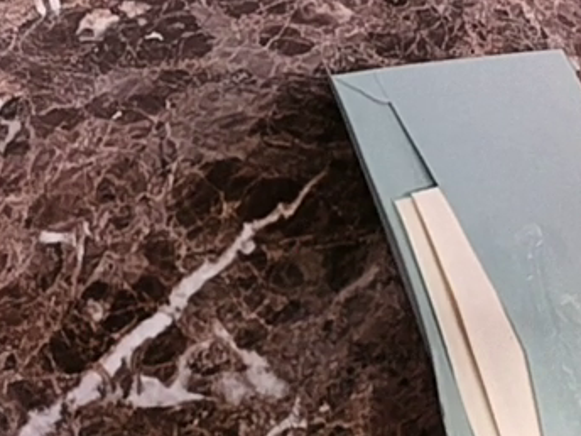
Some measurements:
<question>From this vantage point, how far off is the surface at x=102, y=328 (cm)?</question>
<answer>15.6 cm</answer>
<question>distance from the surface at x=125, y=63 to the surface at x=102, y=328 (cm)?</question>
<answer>9.1 cm</answer>
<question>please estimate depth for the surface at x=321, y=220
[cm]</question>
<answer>18.2 cm</answer>
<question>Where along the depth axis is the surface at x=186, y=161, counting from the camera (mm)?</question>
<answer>181 mm</answer>
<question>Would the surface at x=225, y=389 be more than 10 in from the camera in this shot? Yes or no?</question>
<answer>No</answer>
